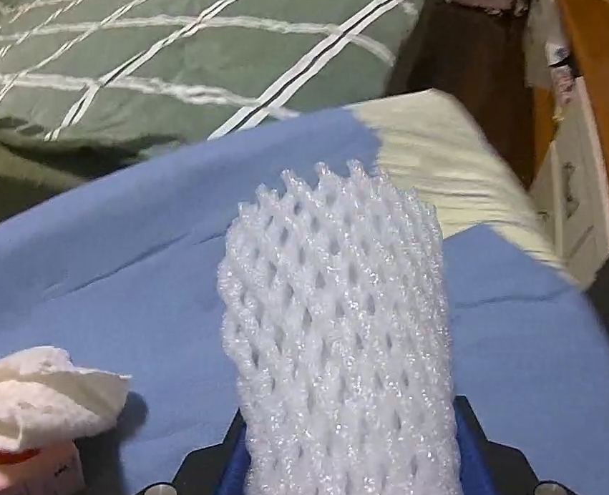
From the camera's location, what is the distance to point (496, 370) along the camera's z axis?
0.187 meters

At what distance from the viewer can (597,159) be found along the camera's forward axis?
60.1cm

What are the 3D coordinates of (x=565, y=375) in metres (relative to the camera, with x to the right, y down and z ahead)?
(0.128, 0.060, 0.183)

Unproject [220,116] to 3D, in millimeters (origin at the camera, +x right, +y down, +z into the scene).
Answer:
(-122, -190, 609)

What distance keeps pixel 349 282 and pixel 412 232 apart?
0.028 m

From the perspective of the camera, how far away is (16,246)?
22.9 cm

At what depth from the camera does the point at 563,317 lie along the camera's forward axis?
0.663ft

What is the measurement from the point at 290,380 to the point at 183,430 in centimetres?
11.0

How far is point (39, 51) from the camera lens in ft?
3.081

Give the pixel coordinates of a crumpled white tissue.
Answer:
(23, 398)

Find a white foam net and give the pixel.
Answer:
(346,441)

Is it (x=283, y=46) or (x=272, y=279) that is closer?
(x=272, y=279)

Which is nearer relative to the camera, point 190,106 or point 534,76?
point 190,106

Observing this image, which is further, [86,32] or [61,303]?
[86,32]

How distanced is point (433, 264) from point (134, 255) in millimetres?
171

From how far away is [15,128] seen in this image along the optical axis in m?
0.710

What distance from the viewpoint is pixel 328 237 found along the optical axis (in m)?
0.116

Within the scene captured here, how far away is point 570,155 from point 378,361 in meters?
0.851

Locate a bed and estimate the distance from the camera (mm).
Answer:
[152, 26], 896 mm

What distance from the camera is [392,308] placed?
104mm
